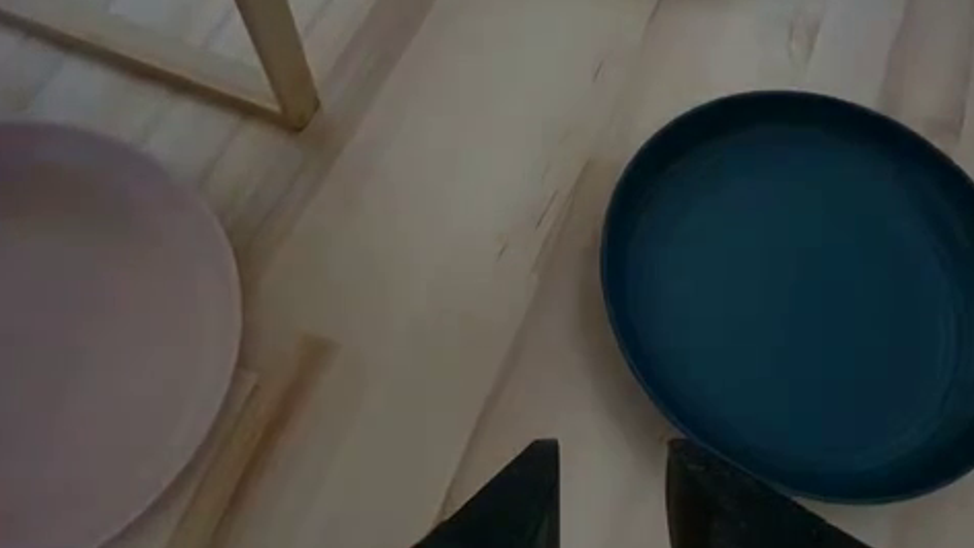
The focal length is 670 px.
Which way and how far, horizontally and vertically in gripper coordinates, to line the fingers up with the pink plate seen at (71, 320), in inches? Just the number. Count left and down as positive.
(+8.5, +0.9)
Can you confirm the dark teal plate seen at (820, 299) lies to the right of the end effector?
Yes
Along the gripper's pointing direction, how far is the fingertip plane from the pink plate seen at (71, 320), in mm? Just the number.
168
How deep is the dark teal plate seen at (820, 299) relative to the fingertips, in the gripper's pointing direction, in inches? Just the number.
8.2
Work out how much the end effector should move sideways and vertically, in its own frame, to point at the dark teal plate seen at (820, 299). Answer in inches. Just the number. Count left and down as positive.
(-4.3, +0.9)
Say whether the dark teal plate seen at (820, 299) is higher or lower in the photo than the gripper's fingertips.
Higher
